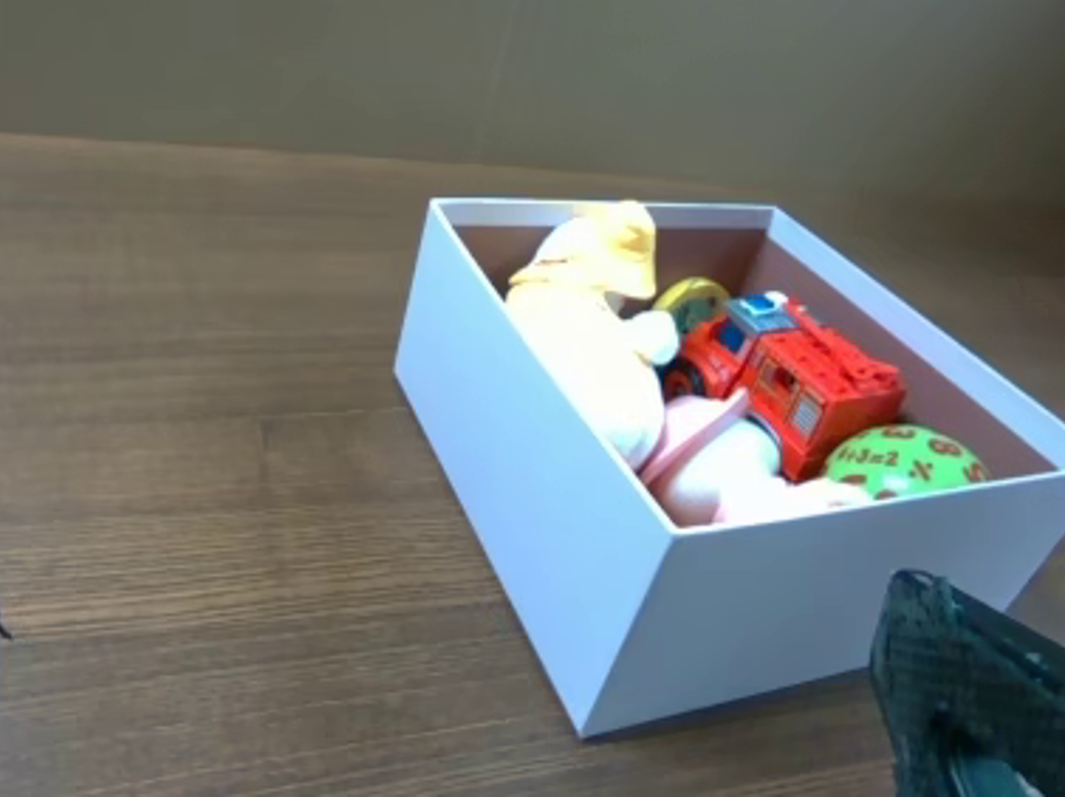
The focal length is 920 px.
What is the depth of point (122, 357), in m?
0.403
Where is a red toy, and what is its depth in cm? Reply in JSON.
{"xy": [823, 388], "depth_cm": 36.4}
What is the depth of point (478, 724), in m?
0.282
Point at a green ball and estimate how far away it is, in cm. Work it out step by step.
Location: (899, 459)
Edges: (825, 471), (968, 451)
Size in the image = √((968 − 825)² + (471 − 451)²) = 144 px
Actual size ≈ 5.1 cm
Depth = focal length × actual size / size in the image = 920 × 5.1 / 144 = 32.6 cm
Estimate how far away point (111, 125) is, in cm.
59.0
